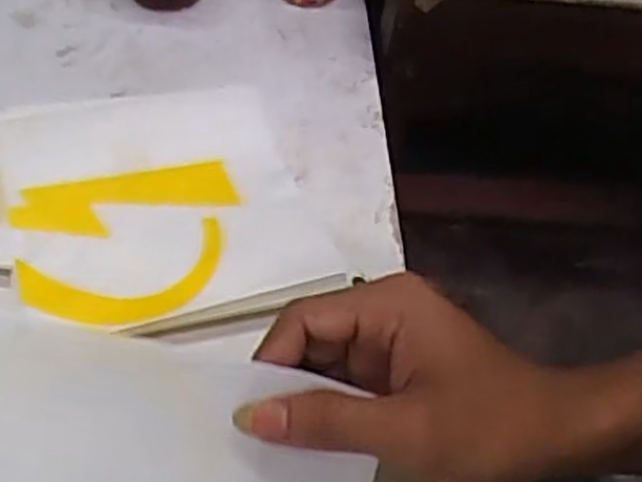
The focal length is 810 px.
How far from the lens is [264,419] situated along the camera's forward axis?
1.025ft

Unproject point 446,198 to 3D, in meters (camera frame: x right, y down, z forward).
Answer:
(0.172, -0.060, 1.159)

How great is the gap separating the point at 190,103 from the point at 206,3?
171 mm

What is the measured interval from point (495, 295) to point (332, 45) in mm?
900

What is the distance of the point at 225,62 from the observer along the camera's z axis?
59.8cm

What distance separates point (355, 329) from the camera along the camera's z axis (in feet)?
1.052

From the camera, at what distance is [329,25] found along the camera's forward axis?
682 mm

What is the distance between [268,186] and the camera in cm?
51.0

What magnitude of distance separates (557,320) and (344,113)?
99.1cm

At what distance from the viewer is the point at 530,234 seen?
147.1cm

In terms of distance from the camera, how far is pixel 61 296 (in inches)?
16.65

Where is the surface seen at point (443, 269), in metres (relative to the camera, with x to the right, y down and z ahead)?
(0.209, 0.047, 1.459)

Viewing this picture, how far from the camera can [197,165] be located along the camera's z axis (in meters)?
0.507

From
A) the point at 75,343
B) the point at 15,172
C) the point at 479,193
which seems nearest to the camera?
the point at 75,343

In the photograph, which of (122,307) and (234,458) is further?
(122,307)

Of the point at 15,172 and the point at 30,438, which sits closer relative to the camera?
the point at 30,438

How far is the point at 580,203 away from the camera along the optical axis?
120.5cm

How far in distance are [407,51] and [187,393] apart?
40.2 centimetres

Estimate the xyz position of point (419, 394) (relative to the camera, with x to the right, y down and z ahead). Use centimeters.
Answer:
(3.4, 5.4, 30.3)

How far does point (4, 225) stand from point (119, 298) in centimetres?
8.7

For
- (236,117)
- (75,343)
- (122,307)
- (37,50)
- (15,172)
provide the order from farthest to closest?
(37,50), (236,117), (15,172), (122,307), (75,343)

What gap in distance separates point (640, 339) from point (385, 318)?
4.266ft

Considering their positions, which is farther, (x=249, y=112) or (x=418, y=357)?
(x=249, y=112)
